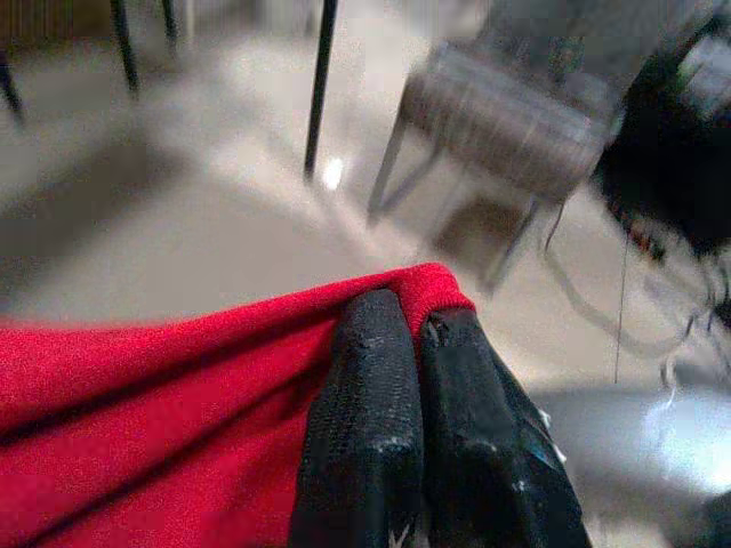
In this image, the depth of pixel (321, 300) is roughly 3.6 inches.
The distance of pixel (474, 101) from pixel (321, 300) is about 36.9 inches.
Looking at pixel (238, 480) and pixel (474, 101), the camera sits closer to pixel (238, 480).
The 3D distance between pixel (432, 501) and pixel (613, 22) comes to 48.1 inches.
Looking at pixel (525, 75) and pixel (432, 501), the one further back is pixel (525, 75).
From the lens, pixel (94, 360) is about 3.2 inches away.
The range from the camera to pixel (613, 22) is 39.2 inches.
